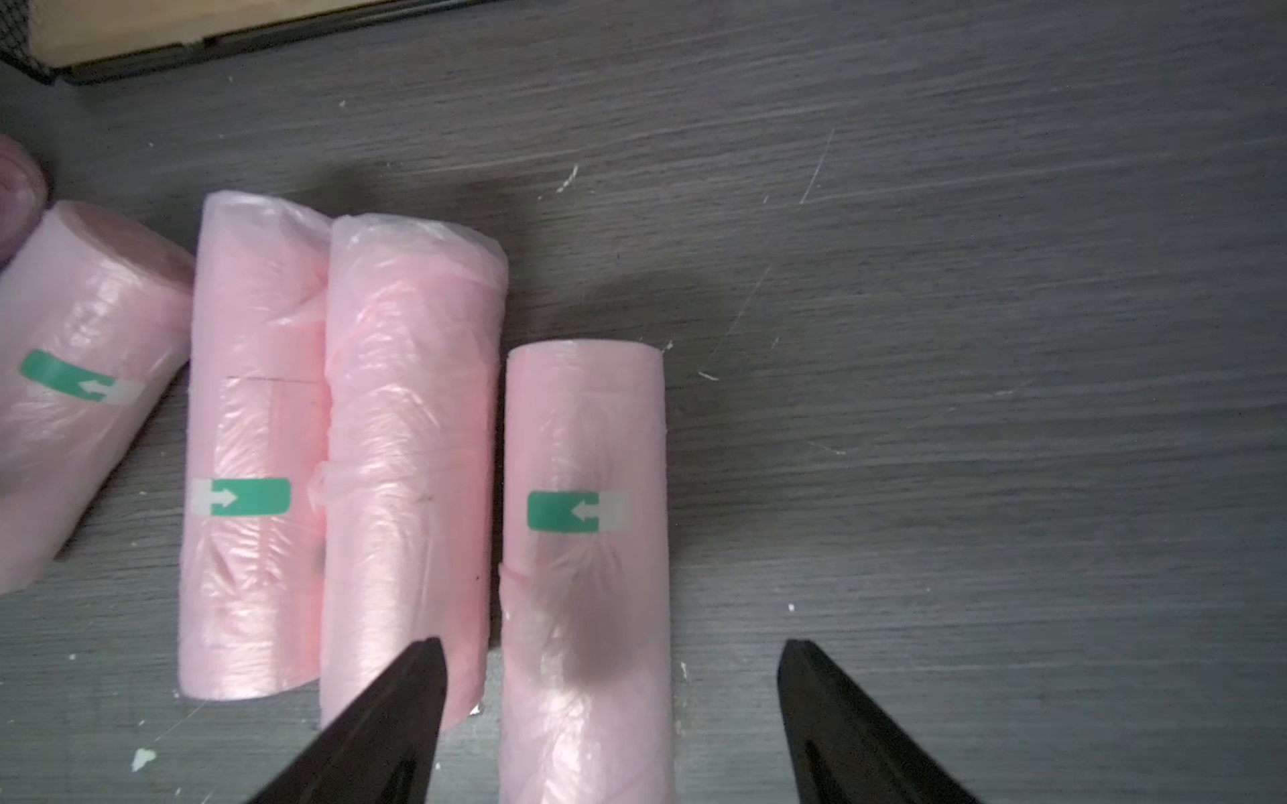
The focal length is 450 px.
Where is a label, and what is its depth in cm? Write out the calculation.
Position in the image: (560, 512)
Edge pixels: (527, 511), (629, 512)
Apparent size = √((629 − 527)² + (512 − 511)²) = 102 px
Actual size ≈ 2.6 cm
Distance = focal length × actual size ÷ apparent size = 450 × 2.6 ÷ 102 = 11.5 cm
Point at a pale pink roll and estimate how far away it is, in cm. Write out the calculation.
Position in the image: (587, 727)
Edge pixels: (501, 572), (667, 572)
Apparent size = 667 − 501 = 166 px
Actual size ≈ 4.5 cm
Distance = focal length × actual size ÷ apparent size = 450 × 4.5 ÷ 166 = 12.2 cm
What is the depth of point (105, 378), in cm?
14.8
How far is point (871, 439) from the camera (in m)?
0.15
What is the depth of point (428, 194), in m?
0.17
